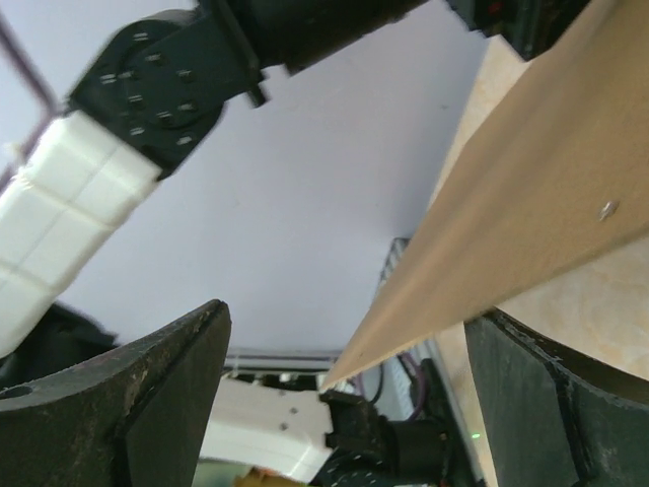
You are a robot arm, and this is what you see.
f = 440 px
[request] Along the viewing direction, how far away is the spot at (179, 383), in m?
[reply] Around 0.108 m
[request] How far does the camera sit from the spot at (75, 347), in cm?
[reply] Around 33.6 cm
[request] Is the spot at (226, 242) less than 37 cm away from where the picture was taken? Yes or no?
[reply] No
